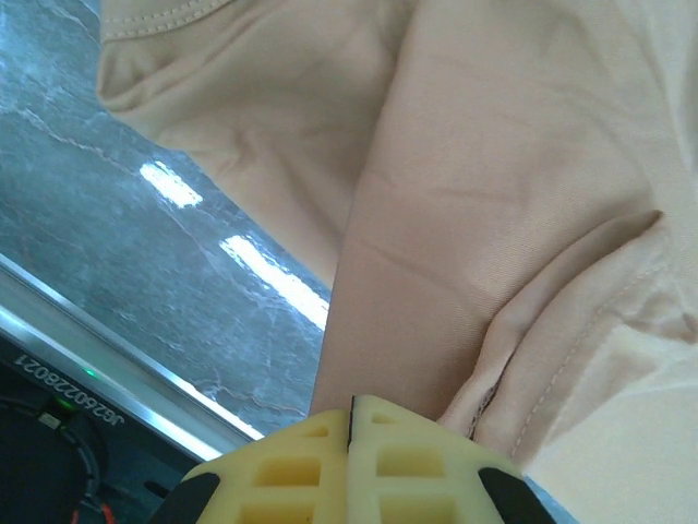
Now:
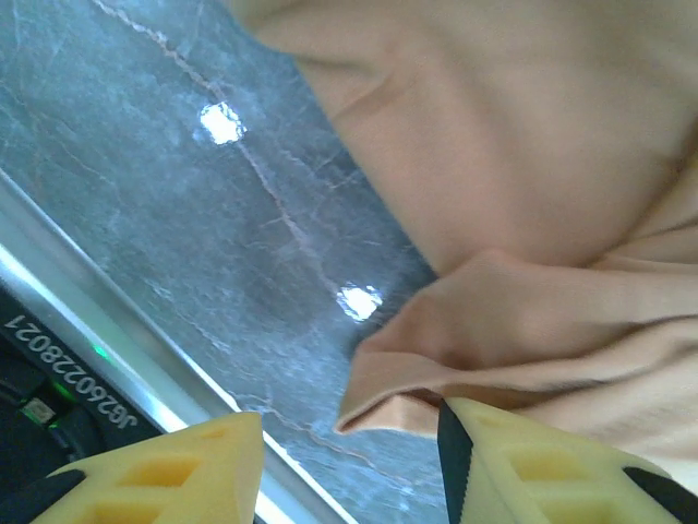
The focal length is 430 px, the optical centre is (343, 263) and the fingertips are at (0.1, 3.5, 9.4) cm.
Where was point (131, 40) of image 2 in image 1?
[79, 155]
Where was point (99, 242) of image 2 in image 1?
[76, 289]
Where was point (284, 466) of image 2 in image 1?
[230, 427]
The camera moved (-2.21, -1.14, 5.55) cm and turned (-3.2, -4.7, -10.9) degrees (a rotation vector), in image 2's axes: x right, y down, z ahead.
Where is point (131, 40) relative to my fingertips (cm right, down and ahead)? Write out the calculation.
In image 1: (79, 155)
Lens distortion: small
Without the rotation = (79, 155) rotated by (3.2, 4.7, 10.9) degrees = (147, 91)
Disparity in y = 91 - 40 = 51 px
Pixels from centre = 91 - 263 = -172 px
Depth = (focal length * move down - pixels from centre * move ahead) / disparity = (430 * (-1.14) - (-172) * 5.55) / 51 = (-490.2 - (-954.6)) / 51 = 464.4 / 51 = 9.1 cm
Right of the camera = (x - centre x) * depth / focal length = (131 - 343) * 9.1 / 430 = -4.5 cm
Down from the camera = (y - centre y) * depth / focal length = (40 - 263) * 9.1 / 430 = -4.7 cm
Offset = (right, down, depth) - fingertips = (-4.5, -4.7, 9.1) - (0.1, 3.5, 9.4) = (-4.6, -8.2, -0.3) cm
Between the fingers? no
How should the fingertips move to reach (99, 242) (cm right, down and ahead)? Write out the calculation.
In image 1: (76, 289)
Lens distortion: small
Without the rotation = (76, 289) rotated by (3.2, 4.7, 10.9) degrees = (124, 219)
Disparity in x = 124 - 99 = 25 px
Pixels from centre = 124 - 343 = -219 px
Depth = (focal length * move right - pixels from centre * move ahead) / disparity = (430 * (-2.21) - (-219) * 5.55) / 25 = (-950.3 - (-1215.45)) / 25 = 265.15 / 25 = 10.6 cm
Right of the camera = (x - centre x) * depth / focal length = (99 - 343) * 10.6 / 430 = -6.0 cm
Down from the camera = (y - centre y) * depth / focal length = (242 - 263) * 10.6 / 430 = -0.5 cm
Offset = (right, down, depth) - fingertips = (-6.0, -0.5, 10.6) - (0.1, 3.5, 9.4) = (-6.1, -4.0, 1.2) cm
Between the fingers? no
